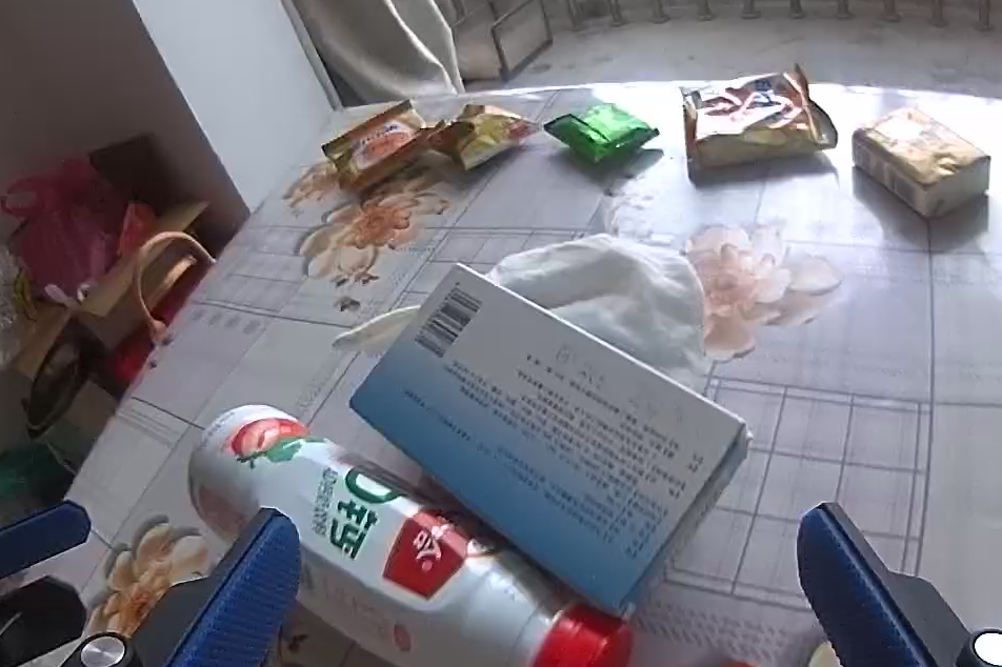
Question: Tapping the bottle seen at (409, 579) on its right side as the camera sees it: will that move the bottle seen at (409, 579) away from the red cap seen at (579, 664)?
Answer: yes

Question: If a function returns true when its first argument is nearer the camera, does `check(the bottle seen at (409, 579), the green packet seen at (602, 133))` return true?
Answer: yes

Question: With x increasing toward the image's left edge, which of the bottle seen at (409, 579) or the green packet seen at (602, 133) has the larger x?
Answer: the bottle

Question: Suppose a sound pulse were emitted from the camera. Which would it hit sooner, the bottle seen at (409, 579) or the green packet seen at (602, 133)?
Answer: the bottle

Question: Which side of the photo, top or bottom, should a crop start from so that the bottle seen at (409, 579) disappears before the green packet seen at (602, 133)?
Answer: bottom

